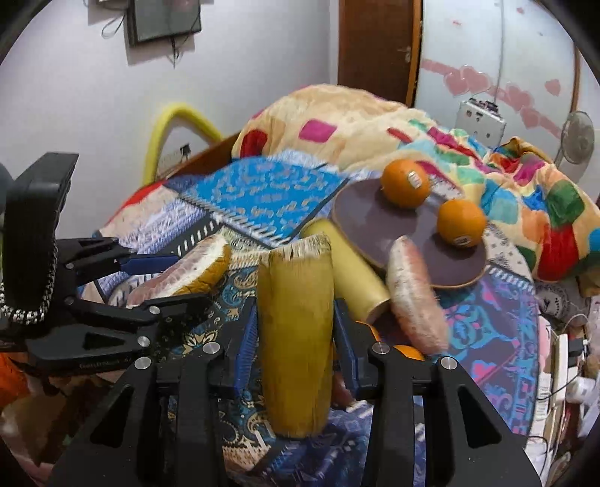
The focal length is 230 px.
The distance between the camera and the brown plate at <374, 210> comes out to twenty-seven centimetres.
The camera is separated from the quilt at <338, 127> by fifty-four centimetres.
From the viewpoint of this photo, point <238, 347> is eight centimetres away.
